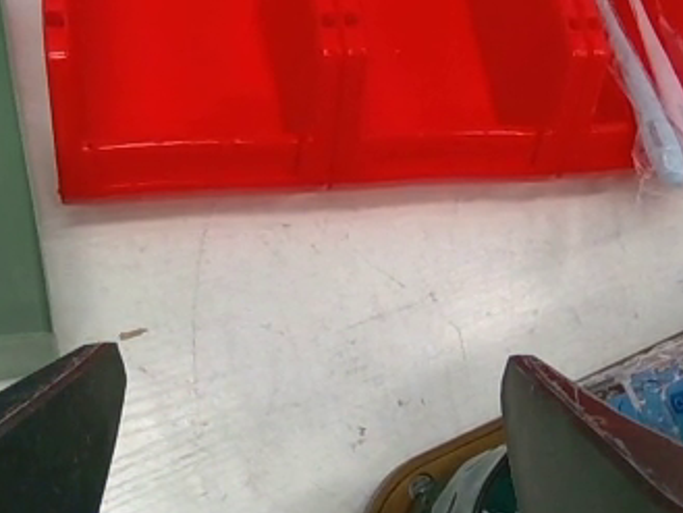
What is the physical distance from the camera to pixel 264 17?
42.8cm

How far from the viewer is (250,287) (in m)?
0.386

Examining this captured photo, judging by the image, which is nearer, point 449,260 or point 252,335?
point 252,335

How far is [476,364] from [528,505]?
27.9cm

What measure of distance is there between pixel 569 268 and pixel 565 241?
0.050ft

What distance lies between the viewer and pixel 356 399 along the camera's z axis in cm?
38.1

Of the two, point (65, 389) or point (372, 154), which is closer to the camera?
point (65, 389)

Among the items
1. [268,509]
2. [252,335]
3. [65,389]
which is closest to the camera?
[65,389]

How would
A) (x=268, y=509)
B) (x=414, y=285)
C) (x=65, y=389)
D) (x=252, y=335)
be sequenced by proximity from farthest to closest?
(x=414, y=285), (x=252, y=335), (x=268, y=509), (x=65, y=389)

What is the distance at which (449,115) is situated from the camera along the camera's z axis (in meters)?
0.443

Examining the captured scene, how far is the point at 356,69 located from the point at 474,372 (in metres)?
0.157

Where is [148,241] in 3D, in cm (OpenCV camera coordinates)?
(-9.0, -0.7, 38.0)

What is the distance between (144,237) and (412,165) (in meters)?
0.130

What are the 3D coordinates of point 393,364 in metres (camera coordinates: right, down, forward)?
(0.025, 0.052, 0.392)

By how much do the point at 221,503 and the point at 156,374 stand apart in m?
0.063

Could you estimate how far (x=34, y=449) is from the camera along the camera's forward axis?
0.108 metres

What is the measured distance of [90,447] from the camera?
13.3 cm

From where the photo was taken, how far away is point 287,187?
37.8 centimetres

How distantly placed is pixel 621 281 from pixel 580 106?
10.2cm

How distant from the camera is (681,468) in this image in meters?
0.089

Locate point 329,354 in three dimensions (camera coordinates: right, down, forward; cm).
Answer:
(-0.6, 4.6, 38.5)

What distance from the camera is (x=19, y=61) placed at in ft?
1.295

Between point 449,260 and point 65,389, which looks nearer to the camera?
point 65,389
